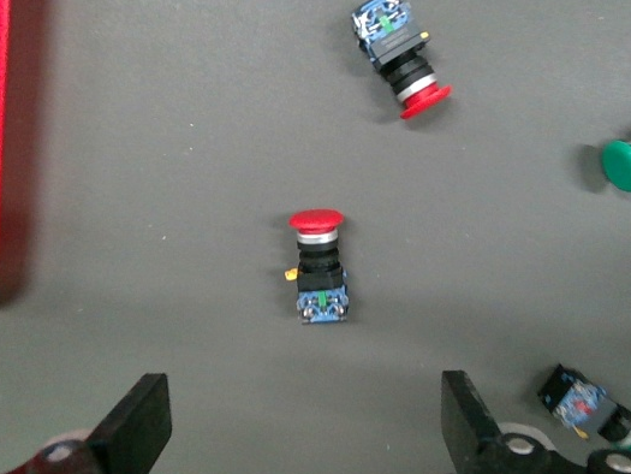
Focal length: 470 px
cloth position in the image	cloth not found
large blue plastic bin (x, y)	no large blue plastic bin visible
